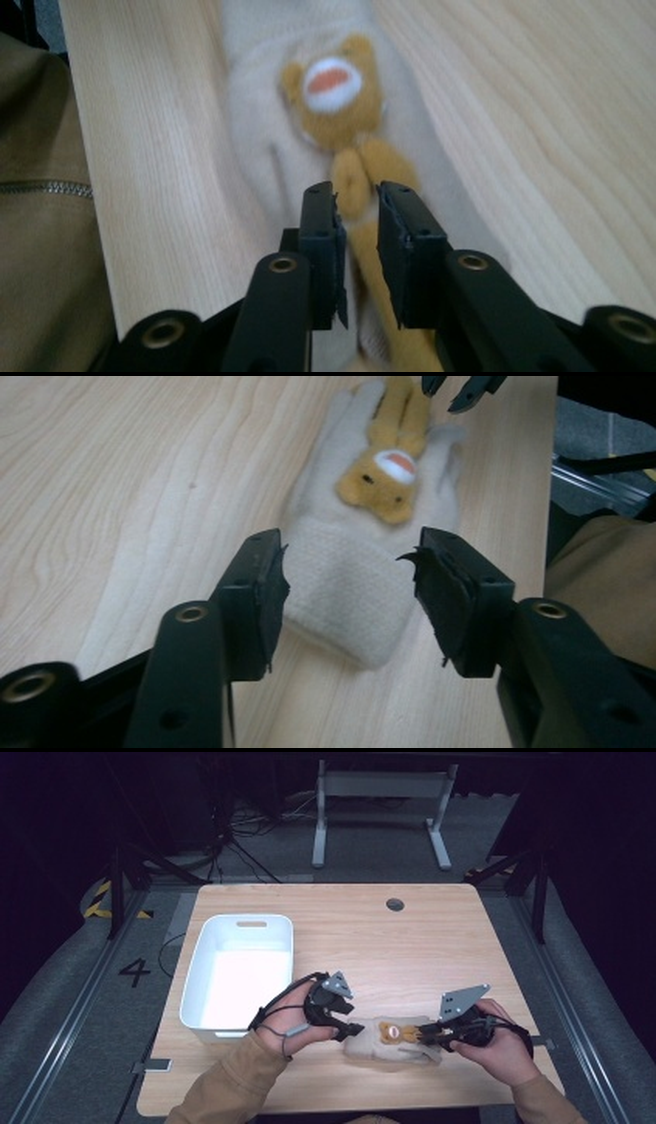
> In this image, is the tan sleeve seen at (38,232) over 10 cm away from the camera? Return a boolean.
true
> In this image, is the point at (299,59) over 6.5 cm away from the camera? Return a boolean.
true
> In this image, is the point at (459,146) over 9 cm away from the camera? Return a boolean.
true
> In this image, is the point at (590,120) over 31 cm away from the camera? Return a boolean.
false
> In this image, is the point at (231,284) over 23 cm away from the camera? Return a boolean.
false
